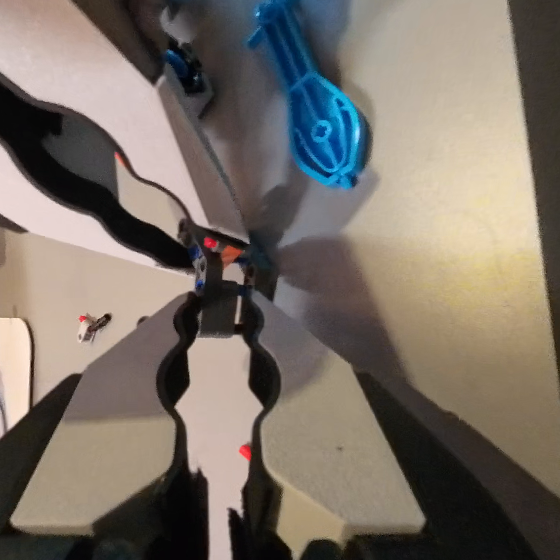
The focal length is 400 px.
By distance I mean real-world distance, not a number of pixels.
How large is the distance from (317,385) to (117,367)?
0.047 m

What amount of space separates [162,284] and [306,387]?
144 millimetres

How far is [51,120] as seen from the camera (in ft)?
0.436

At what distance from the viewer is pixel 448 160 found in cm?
13.9

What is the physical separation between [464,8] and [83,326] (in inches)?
9.33

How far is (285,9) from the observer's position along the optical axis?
16.7 cm

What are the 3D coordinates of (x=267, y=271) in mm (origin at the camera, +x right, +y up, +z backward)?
(-6, 2, -162)

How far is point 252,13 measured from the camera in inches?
7.81

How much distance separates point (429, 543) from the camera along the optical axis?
0.059 metres

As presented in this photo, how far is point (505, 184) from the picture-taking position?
0.424ft

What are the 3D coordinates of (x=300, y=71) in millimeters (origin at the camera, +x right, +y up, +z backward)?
(6, 76, -164)

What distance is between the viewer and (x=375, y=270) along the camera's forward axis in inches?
5.78

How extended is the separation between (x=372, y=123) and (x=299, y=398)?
10.9cm

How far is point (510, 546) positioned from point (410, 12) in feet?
0.518

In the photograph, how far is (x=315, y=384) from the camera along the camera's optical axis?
0.297 ft

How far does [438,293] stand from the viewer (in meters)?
0.134

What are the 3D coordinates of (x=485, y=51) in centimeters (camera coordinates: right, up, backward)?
(5.9, 6.5, -13.9)
